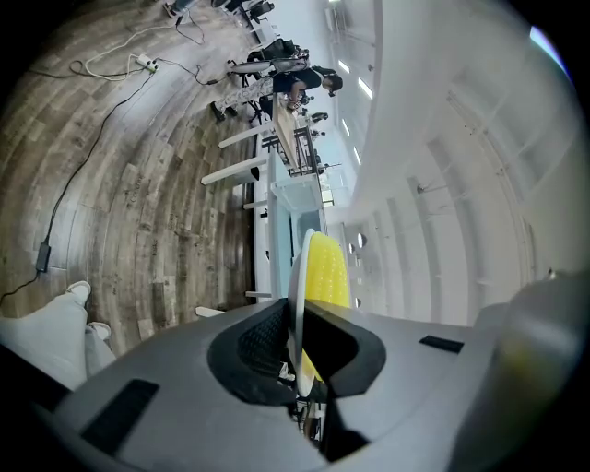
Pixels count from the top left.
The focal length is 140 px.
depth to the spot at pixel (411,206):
343 centimetres
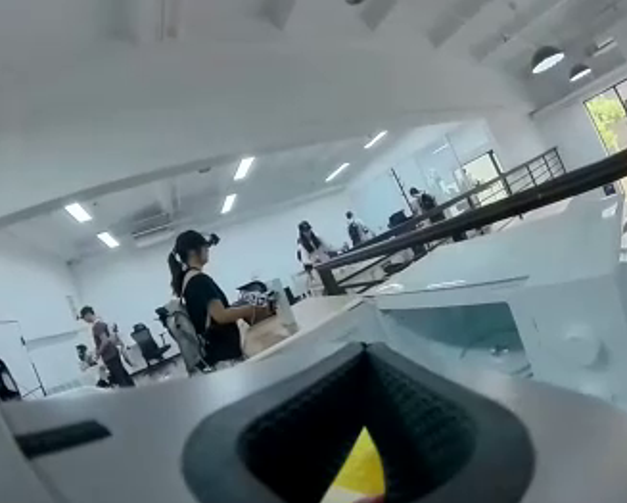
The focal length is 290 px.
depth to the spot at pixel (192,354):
160 centimetres
